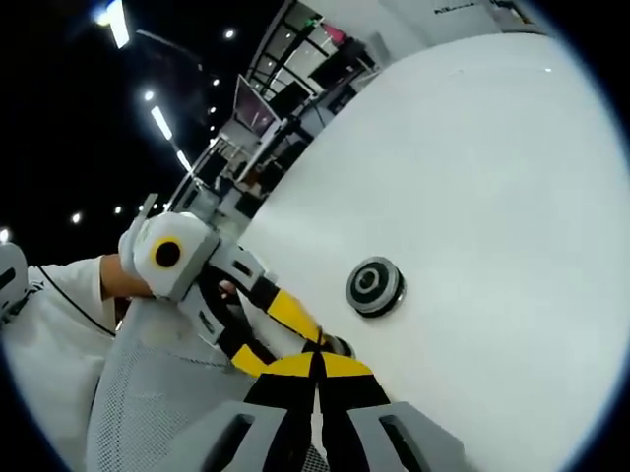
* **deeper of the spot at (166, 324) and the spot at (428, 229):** The spot at (166, 324)
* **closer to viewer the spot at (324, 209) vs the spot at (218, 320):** The spot at (218, 320)
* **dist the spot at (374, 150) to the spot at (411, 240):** 19.1 centimeters
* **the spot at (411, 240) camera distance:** 15.6 centimeters
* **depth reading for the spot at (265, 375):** 7.2 centimeters
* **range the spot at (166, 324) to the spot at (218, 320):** 16.5 centimeters
